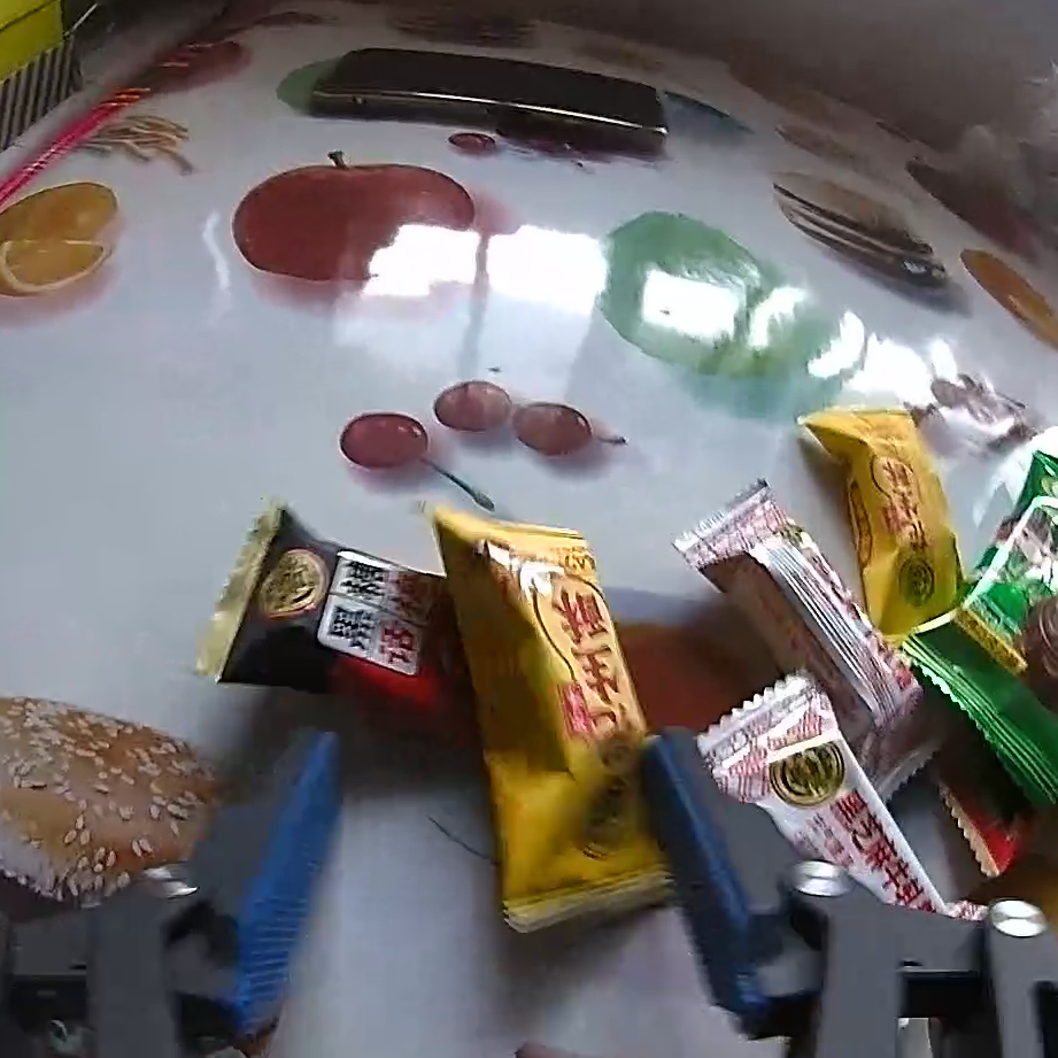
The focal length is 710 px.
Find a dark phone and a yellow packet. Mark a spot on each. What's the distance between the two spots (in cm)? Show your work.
Dark phone: pixel (506, 97), depth ≈ 26.5 cm
Yellow packet: pixel (550, 682), depth ≈ 11.3 cm
Gap across the image ≈ 22.7 cm
Depth gap = 26.5 - 11.3 = 15.2 cm
Distance = sqrt(gap across the image^2 + depth gap^2) = sqrt(22.7^2 + 15.2^2) = 27.3 cm
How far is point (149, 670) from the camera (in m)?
0.130
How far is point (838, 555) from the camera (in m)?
0.163
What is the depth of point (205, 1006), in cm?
6.0
